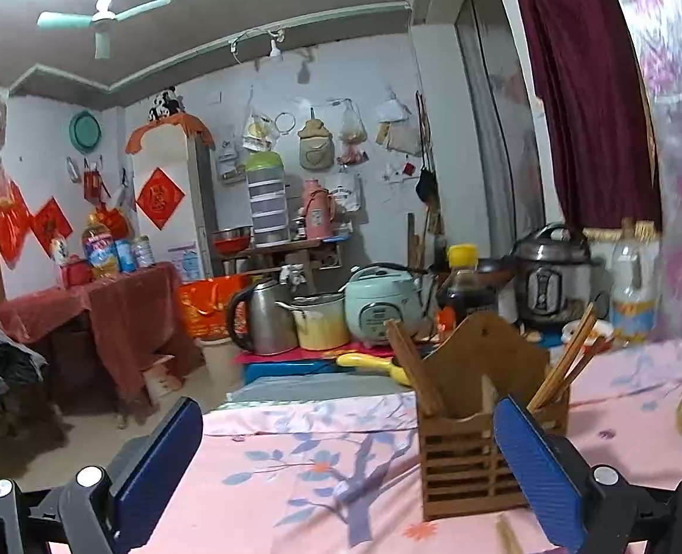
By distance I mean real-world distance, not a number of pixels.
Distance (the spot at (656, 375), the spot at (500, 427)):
0.609 metres
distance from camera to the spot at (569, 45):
0.775 metres
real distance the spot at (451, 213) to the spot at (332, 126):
1.017 metres
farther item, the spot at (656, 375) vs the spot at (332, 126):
the spot at (332, 126)
